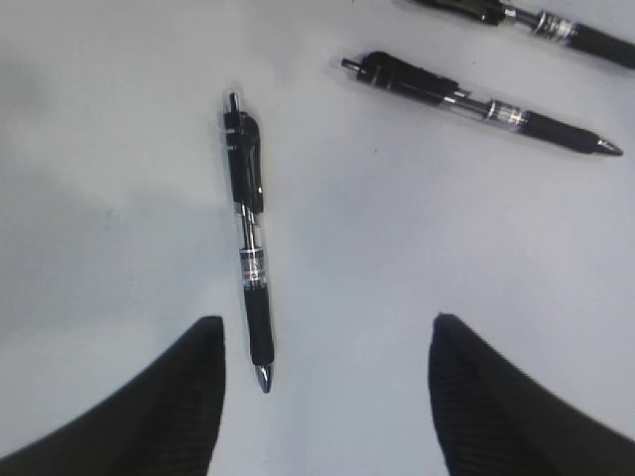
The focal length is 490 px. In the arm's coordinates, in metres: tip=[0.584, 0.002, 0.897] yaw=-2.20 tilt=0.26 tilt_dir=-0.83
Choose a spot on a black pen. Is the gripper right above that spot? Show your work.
Black pen: at (380, 69)
Spot straight below the gripper: (311, 255)
Error right in the picture ≈ 0.031 m
Error up in the picture ≈ 0.090 m
Picture right, in the arm's axes = (cos(yaw), sin(yaw)) = (cos(-2.20), sin(-2.20)) = (-0.589, -0.808)
Picture up, in the arm's axes = (-sin(yaw), cos(yaw)) = (0.808, -0.589)
Move = error right · picture right + error up · picture up = 0.031 · (-0.589, -0.808) + 0.090 · (0.808, -0.589) = (0.054, -0.078) m
Target = tip + move = (0.584, 0.002) + (0.054, -0.078) = (0.638, -0.076) m
Distance to move = √(0.054² + (-0.078)²) = 0.095 m
Lined up (within 0.02 m)? 0.095 ≥ 0.02, so no
